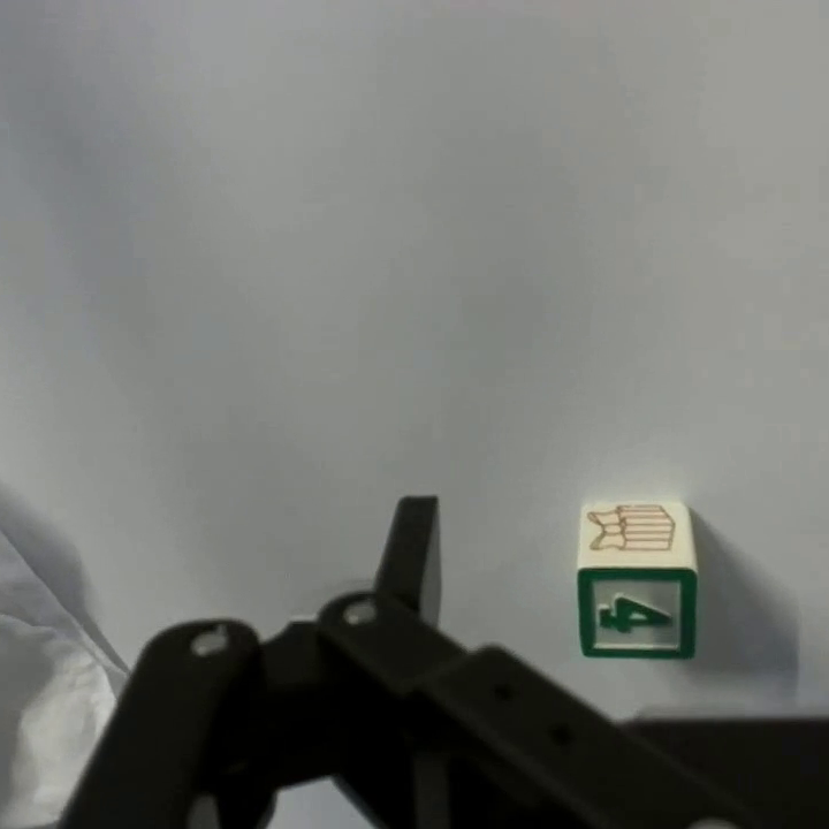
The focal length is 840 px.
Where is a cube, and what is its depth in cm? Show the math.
Location: (636, 548)
Opposite edges: (637, 501), (637, 658)
Span in pixels = 658 - 501 = 157 px
True span: about 4.1 cm
Distance = focal length * true span / span in pixels = 840 * 4.1 / 157 = 21.9 cm
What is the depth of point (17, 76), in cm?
20.1
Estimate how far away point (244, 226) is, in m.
0.211
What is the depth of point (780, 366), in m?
0.209
